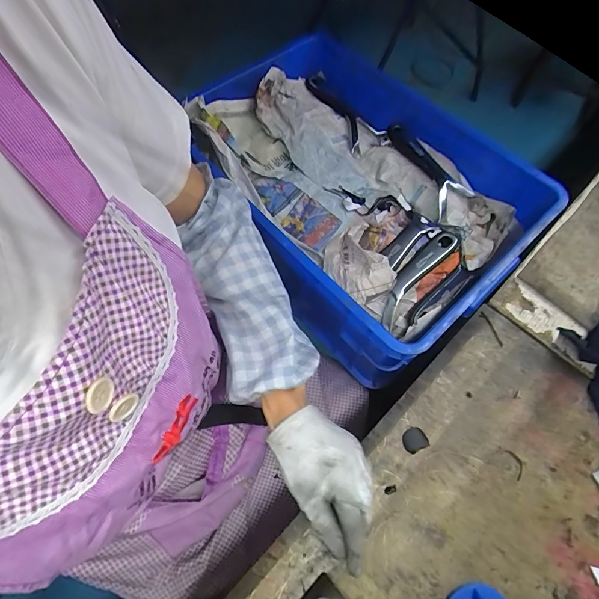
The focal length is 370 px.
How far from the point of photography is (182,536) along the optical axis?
449mm

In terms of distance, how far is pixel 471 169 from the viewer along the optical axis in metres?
0.58

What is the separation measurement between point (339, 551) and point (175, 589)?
0.863ft

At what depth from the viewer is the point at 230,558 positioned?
0.48m

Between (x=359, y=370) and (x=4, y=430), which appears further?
(x=359, y=370)

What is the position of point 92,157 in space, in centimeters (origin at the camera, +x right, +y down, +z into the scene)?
(-11.9, -8.1, 21.4)

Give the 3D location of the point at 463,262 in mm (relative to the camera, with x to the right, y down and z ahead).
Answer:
(236, -53, 535)

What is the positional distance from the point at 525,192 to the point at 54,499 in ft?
2.13

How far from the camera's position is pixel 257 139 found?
0.61m

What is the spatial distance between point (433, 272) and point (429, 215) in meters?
0.11

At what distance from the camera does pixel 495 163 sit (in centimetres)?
54.4

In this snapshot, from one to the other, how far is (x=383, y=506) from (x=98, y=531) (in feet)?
0.82

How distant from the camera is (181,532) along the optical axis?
1.480ft

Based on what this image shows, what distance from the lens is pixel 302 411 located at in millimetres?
349

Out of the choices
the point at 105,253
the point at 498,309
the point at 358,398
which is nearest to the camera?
the point at 105,253

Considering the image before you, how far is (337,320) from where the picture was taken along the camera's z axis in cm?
50.9

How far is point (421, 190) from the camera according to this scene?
1.986ft

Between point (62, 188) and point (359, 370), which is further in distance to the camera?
point (359, 370)

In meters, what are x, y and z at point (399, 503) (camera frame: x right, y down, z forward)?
(0.098, 0.200, 0.367)

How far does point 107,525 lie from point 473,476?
337 millimetres

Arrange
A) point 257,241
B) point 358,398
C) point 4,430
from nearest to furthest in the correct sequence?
point 4,430, point 257,241, point 358,398

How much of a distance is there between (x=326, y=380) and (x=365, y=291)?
7.50 inches

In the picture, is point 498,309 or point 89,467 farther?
point 498,309
